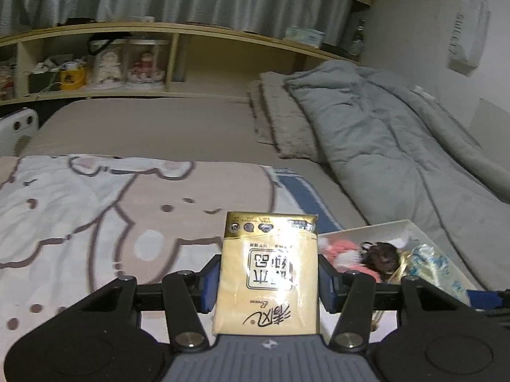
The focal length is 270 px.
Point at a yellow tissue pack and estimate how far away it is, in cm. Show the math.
Location: (268, 274)
Edge pixels: (219, 273), (318, 274)
Span in the image = sqrt((318 - 219)^2 + (274 - 273)^2) = 99 px
Real span: about 4.7 cm
Distance = focal length * real span / span in the image = 270 * 4.7 / 99 = 12.8 cm
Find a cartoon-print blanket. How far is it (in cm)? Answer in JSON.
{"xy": [89, 216], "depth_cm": 38.9}
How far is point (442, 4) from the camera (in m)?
0.80
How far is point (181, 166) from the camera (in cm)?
57.7
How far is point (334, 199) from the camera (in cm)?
67.3
